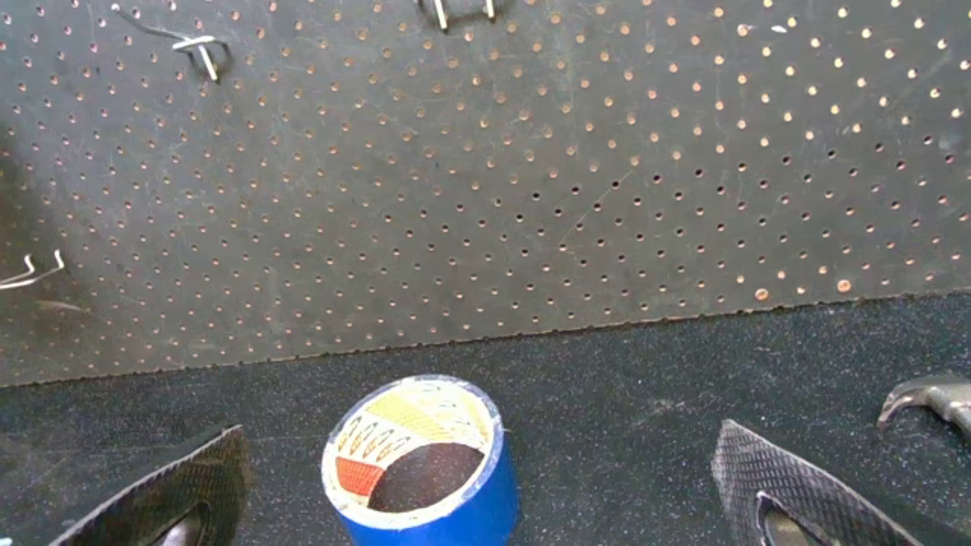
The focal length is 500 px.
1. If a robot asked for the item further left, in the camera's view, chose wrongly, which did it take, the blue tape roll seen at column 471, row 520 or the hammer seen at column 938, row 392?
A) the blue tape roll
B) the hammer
B)
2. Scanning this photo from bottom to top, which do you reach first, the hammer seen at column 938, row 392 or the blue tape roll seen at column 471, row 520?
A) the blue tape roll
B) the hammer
A)
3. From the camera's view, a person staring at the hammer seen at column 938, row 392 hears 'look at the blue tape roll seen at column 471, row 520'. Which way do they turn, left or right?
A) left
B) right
A)
